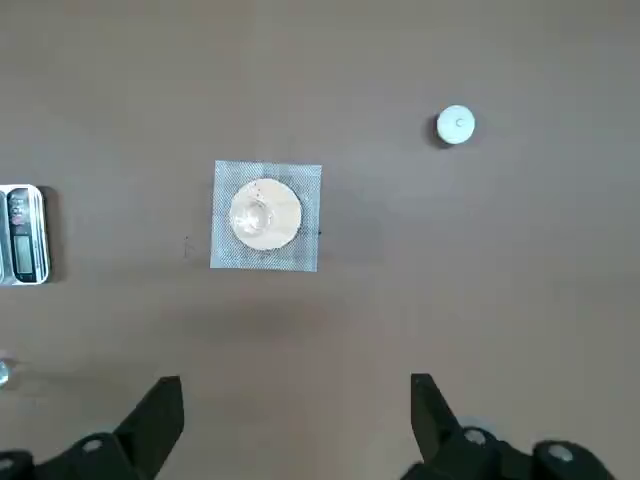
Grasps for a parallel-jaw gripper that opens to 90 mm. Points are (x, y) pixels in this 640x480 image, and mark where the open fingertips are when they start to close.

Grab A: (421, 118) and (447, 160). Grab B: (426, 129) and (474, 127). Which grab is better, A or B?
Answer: B

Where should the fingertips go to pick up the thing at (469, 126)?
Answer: [[437, 107], [464, 149]]

